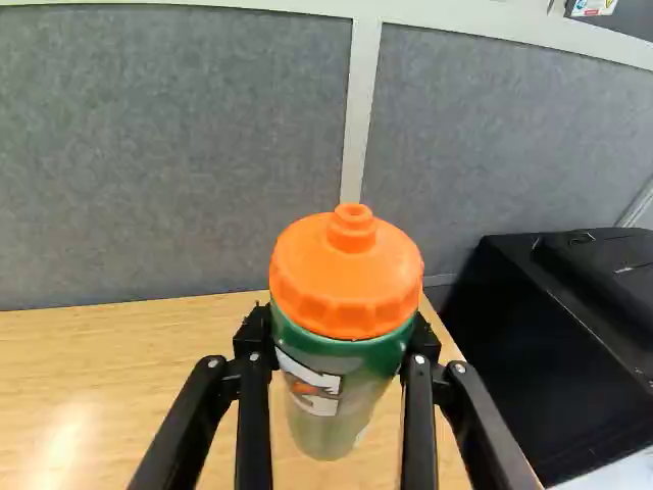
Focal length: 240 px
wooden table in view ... 1
